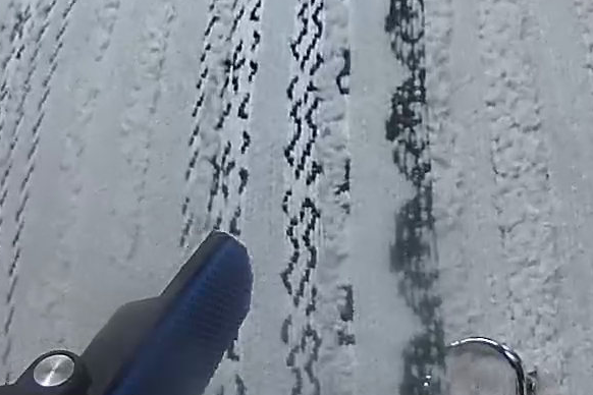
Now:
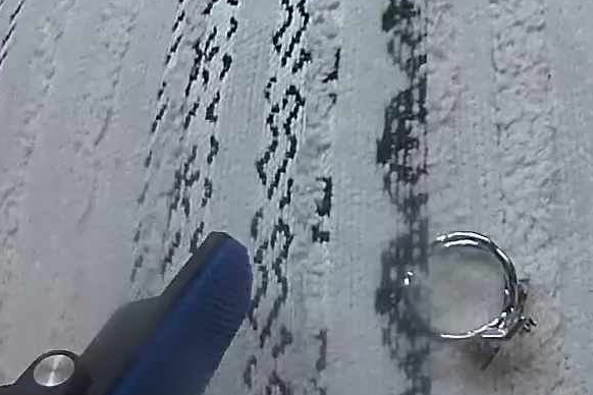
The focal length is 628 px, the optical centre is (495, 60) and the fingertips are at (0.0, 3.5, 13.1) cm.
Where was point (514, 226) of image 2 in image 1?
[521, 322]
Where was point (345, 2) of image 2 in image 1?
[350, 112]
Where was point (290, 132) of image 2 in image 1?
[310, 244]
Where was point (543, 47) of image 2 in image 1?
[540, 147]
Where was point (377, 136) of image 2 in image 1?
[390, 244]
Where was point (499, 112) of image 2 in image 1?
[502, 214]
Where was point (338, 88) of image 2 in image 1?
[350, 199]
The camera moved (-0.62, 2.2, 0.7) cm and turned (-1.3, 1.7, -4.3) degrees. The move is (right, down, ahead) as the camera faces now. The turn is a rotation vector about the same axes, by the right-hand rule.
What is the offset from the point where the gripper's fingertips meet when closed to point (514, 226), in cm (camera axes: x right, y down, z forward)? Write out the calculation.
Match in image 1: (521, 322)
Lens distortion: too large to triangulate
Depth: about 12.9 cm
Right of the camera = (x - centre x) * depth / focal length = (514 - 495) * 12.9 / 628 = 0.4 cm
Down from the camera = (y - centre y) * depth / focal length = (226 - 60) * 12.9 / 628 = 3.4 cm
Offset = (right, down, depth) - fingertips = (0.4, 3.4, 12.9) - (0.0, 3.5, 13.1) = (0.4, -0.1, -0.2) cm
Between the fingers? yes
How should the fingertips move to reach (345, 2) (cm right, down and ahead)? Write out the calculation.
Match in image 1: (350, 112)
Lens distortion: small
Corrected for the turn = (350, 112) rotated by (1.3, -1.7, 4.3) degrees = (327, 86)
Parallax in y = 86 - 2 = 84 px
Pixels from centre = 86 - 60 = 26 px
Depth = (focal length * move down - pixels from centre * move ahead) / parallax = (628 * 2.2 - 26 * 0.7) / 84 = (1381.6 - 18.2) / 84 = 1363.4 / 84 = 16.2 cm
Right of the camera = (x - centre x) * depth / focal length = (345 - 495) * 16.2 / 628 = -3.9 cm
Down from the camera = (y - centre y) * depth / focal length = (2 - 60) * 16.2 / 628 = -1.5 cm
Offset = (right, down, depth) - fingertips = (-3.9, -1.5, 16.2) - (0.0, 3.5, 13.1) = (-3.9, -5.0, 3.1) cm
Between the fingers? no
